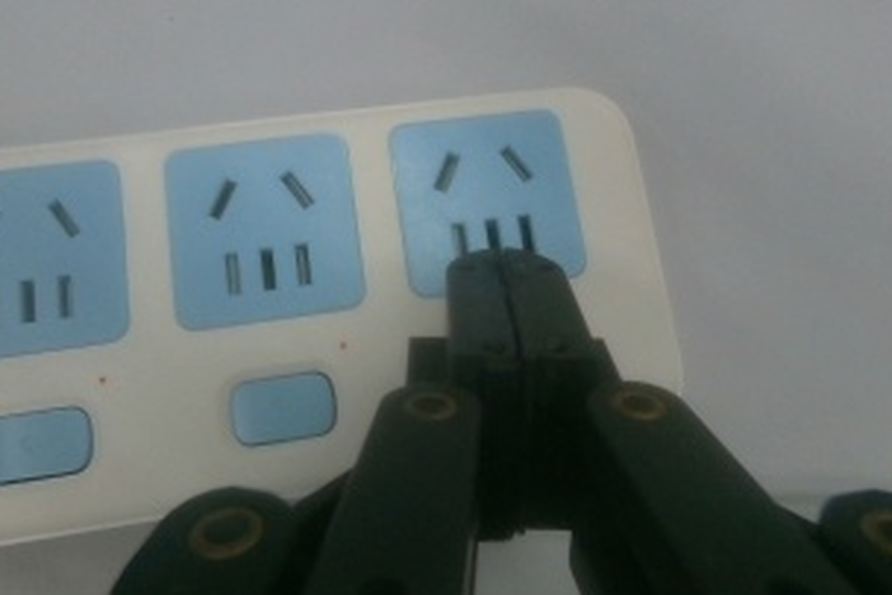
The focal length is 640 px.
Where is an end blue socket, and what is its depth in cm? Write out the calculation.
Pixel: (488, 203)
Edge pixels: (400, 214), (571, 185)
Span in the image = √((571 − 400)² + (214 − 185)²) = 173 px
True span ≈ 3.4 cm
Distance = focal length × true span / span in the image = 640 × 3.4 / 173 = 12.6 cm
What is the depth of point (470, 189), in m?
0.122
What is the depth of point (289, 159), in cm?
12.0
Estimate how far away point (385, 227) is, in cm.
12.0
